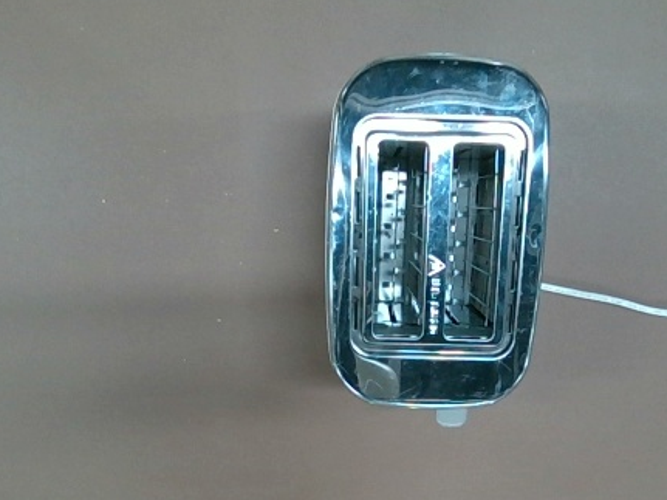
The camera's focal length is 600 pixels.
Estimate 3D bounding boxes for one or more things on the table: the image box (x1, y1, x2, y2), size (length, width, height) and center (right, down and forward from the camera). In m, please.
1. silver toaster: [327, 54, 548, 426], [0.264, 0.152, 0.183], [0.076, -0.001, 0.514] m

